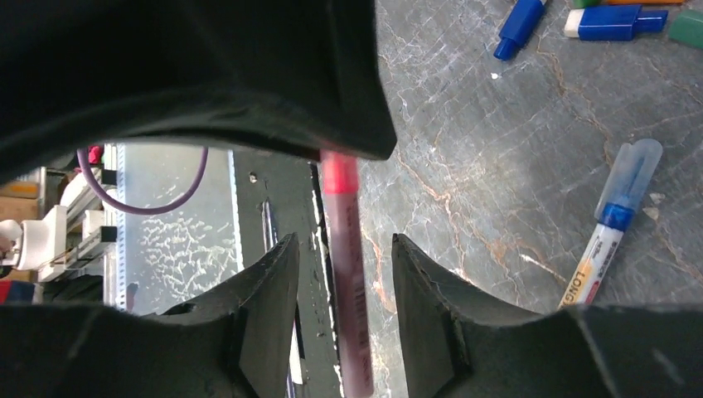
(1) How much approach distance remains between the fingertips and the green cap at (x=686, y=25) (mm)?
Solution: 78
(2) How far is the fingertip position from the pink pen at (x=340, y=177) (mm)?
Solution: 39
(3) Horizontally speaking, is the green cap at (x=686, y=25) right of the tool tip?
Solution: yes
